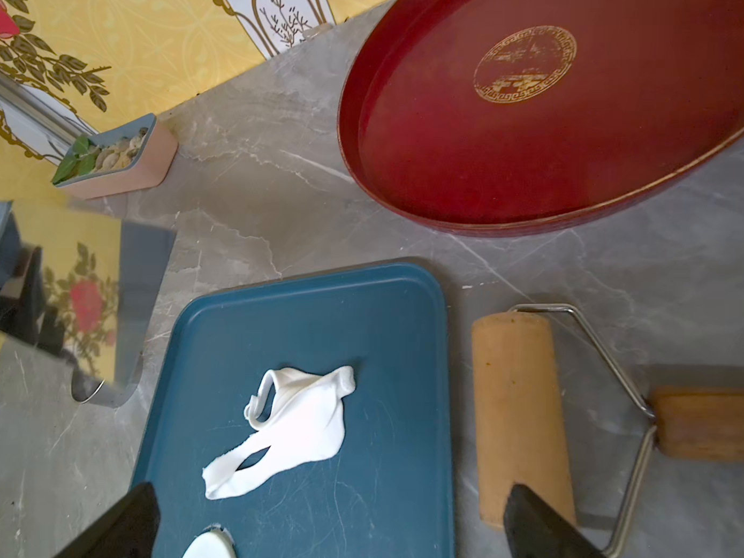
> How big is the gap between the gripper tips and the round red tray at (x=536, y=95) (m)?
My estimate: 0.300 m.
